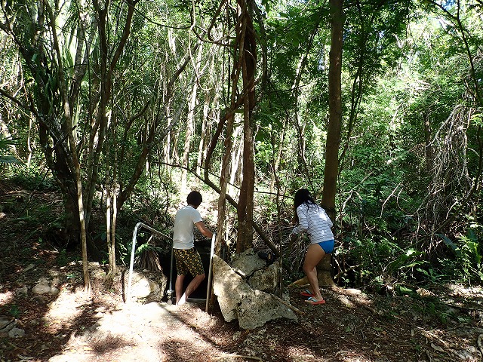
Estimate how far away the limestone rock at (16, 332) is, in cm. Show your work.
Opposite edges: (7, 333), (24, 332)
Physical size ≈ 17.1 cm
Size in pixels = √((24 - 7)² + (333 - 332)²) = 17 px
Focal length ≈ 340 px
Distance = focal length × physical size / size in pixels = 340 × 17.1 / 17 = 342.0 cm
